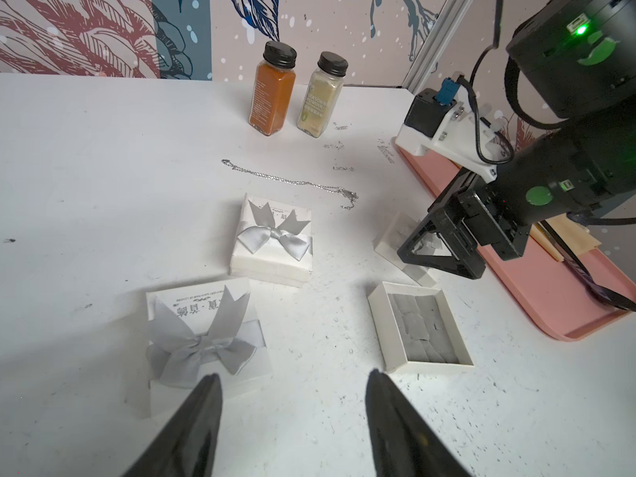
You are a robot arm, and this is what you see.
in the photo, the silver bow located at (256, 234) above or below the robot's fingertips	Above.
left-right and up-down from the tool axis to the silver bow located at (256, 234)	Left by 3.3 centimetres, down by 2.1 centimetres.
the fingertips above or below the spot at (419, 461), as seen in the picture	Above.
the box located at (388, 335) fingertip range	17.6 centimetres.
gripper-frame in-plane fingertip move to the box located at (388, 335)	Right by 8.7 centimetres, down by 10.0 centimetres.
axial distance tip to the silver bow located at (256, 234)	15.2 centimetres.
